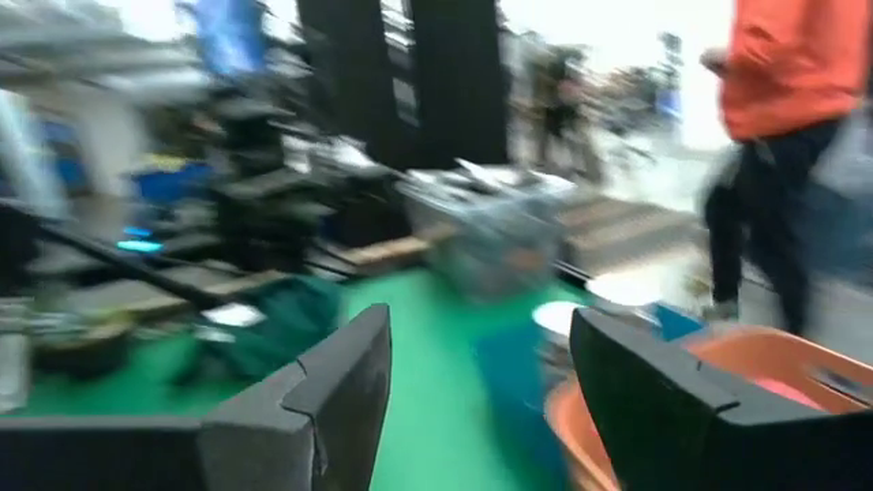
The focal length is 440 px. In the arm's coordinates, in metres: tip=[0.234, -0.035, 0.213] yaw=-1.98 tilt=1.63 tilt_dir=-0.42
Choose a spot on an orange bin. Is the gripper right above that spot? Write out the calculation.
Orange bin: at (759, 353)
Where the gripper would land: below the image
Offset right in the image: about 0.213 m
Offset up in the image: about 0.201 m
Image right, in the arm's axes = (cos(yaw), sin(yaw)) = (cos(-1.98), sin(-1.98)) = (-0.398, -0.917)
Image up, in the arm's axes = (-sin(yaw), cos(yaw)) = (0.917, -0.398)
Move = offset right * image right + offset up * image up = 0.213 * (-0.398, -0.917) + 0.201 * (0.917, -0.398) = (0.100, -0.275) m
Target = tip + move = (0.234, -0.035) + (0.100, -0.275) = (0.334, -0.310) m
Distance to move = sqrt(0.100^2 + (-0.275)^2) = 0.293 m
Lined up (within 0.02 m)? 0.293 >= 0.02, so no
